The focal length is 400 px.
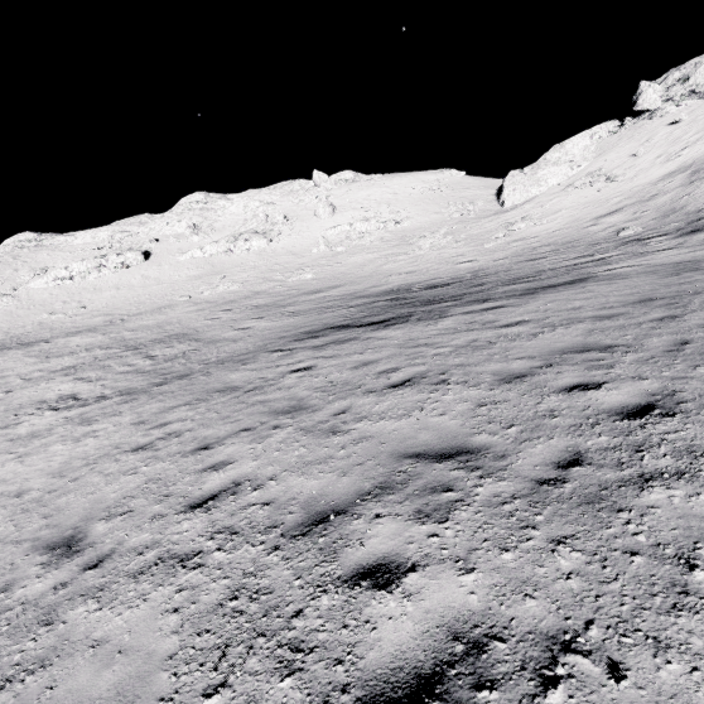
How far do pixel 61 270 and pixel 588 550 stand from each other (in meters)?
56.8

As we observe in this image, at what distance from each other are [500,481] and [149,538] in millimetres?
4547

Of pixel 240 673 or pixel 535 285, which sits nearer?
pixel 240 673

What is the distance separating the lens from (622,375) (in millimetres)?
5899

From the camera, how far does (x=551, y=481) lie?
13.3 ft

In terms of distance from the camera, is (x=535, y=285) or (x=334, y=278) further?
(x=334, y=278)

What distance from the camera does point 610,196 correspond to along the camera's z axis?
34.8 m

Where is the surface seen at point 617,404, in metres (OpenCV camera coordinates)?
(3.42, 0.67, 5.15)

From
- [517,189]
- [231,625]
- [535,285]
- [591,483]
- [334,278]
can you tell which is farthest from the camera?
[517,189]

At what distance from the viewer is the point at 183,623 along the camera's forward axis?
3780 millimetres

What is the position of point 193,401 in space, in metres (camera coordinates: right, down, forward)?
(-4.39, 1.38, 11.27)

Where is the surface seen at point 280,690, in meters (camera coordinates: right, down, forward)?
(-0.50, 2.40, 2.88)

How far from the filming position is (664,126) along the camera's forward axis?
3961 cm

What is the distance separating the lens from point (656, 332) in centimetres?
746

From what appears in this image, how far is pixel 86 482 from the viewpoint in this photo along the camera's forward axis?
26.8 ft

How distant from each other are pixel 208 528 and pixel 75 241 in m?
69.3

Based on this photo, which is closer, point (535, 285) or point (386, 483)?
point (386, 483)

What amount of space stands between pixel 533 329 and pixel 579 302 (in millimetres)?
2815

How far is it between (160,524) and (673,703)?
563 centimetres

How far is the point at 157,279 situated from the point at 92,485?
43157 mm

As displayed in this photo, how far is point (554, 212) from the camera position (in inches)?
1470

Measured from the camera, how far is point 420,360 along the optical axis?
9363 mm

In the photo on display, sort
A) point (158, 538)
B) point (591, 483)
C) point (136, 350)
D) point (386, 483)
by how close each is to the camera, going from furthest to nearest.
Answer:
point (136, 350)
point (158, 538)
point (386, 483)
point (591, 483)
